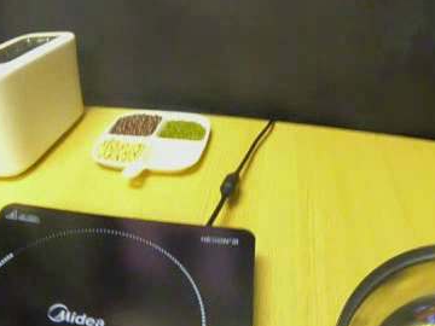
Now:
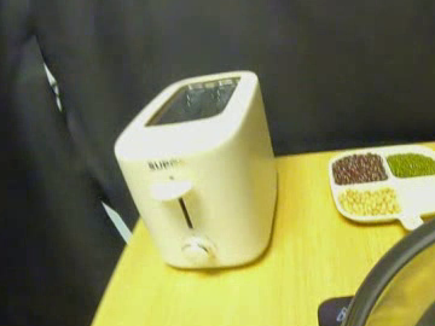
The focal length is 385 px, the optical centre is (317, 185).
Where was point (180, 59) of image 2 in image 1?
[39, 18]
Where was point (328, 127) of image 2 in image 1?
[142, 90]
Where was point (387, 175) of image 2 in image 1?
[152, 133]
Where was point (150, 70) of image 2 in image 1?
[17, 23]
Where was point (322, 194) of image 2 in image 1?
[94, 139]
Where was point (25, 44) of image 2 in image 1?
out of view
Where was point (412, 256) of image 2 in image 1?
moved
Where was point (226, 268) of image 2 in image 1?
out of view
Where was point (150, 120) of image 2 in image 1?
out of view
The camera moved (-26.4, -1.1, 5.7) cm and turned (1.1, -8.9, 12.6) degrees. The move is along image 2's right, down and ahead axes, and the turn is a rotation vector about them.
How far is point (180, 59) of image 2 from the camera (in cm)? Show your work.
Match in image 1: (39, 18)
Lens distortion: too large to triangulate
Depth by eye ≈ 52.0 cm
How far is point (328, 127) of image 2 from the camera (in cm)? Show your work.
Match in image 1: (142, 90)
Lens distortion: too large to triangulate
Depth by eye ≈ 59.5 cm
